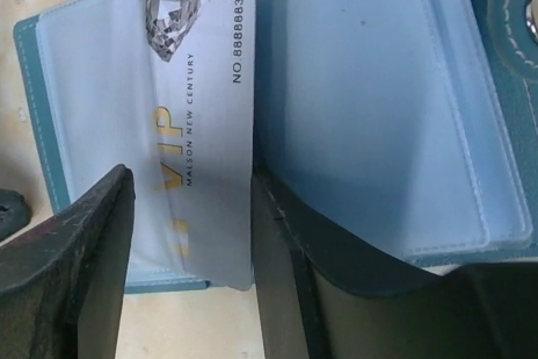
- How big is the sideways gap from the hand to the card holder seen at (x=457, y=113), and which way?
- 2.7 inches right
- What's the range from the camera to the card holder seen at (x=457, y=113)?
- about 5.0 inches
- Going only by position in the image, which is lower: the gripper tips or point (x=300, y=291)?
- point (x=300, y=291)
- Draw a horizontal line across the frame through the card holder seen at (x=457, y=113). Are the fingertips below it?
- yes
